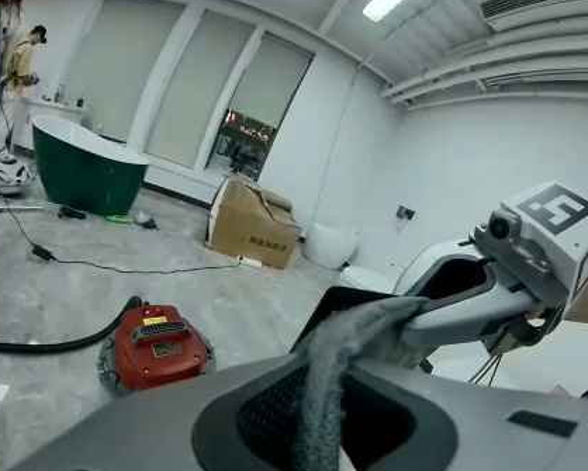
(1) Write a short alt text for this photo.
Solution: A tilted view of a white-walled room with a bathtub, a red machine on the floor and a robot arm holding grey fabric.
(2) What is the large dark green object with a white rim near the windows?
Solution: It is a freestanding bathtub.
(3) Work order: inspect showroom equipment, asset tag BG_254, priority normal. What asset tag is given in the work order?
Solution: BG_254
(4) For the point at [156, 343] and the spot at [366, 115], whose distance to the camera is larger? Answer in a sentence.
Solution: In this photo, of the point at [156, 343] and the spot at [366, 115], the more distant one is the spot at [366, 115].
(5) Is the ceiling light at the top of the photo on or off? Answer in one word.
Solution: On
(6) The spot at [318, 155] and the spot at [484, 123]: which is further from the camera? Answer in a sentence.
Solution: Of the pair the spot at [318, 155] and the spot at [484, 123], the one farther out is the spot at [318, 155].
